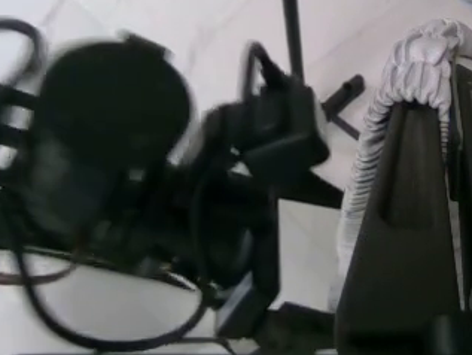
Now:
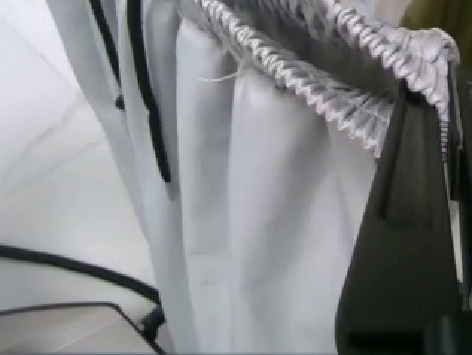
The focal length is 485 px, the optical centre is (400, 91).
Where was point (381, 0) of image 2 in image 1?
out of view
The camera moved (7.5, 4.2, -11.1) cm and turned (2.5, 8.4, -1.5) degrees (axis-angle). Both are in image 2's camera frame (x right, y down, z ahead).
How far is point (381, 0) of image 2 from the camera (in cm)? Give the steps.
Same point in image 1: out of view, so can't triangulate
Estimated depth ≈ 152.6 cm
